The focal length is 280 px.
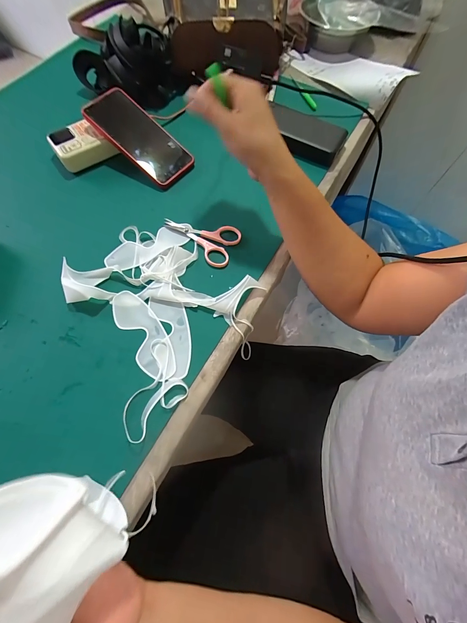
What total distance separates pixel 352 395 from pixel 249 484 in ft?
0.74

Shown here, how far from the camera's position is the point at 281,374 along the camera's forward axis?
0.55 meters

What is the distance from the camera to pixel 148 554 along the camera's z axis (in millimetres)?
359

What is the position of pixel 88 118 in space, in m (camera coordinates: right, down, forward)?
(-0.217, -0.289, 0.424)

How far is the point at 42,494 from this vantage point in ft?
0.54

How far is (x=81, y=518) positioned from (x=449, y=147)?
52.76 inches

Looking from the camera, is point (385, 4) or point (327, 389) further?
point (385, 4)

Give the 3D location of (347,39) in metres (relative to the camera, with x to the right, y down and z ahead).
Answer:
(0.242, -0.577, 0.599)

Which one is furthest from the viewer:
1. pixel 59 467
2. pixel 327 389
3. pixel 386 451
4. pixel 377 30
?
pixel 377 30

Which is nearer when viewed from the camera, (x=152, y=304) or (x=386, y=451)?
(x=386, y=451)

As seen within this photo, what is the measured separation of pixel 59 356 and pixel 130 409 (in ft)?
0.37

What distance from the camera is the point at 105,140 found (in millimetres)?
433

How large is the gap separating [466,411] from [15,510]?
11.48 inches

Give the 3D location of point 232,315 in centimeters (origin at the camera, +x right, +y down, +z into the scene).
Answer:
(-0.2, 0.5, 35.0)

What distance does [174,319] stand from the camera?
1.162ft

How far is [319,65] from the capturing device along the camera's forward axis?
59.9cm

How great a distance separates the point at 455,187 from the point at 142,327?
1.20 meters

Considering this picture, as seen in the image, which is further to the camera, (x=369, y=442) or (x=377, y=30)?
(x=377, y=30)

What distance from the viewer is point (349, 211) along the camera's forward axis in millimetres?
1064

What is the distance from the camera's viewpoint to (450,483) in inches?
7.59

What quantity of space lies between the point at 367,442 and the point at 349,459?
0.259ft

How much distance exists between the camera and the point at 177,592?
20.3 centimetres

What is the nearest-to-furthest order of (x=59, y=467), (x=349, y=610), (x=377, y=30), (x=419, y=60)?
(x=59, y=467), (x=349, y=610), (x=377, y=30), (x=419, y=60)
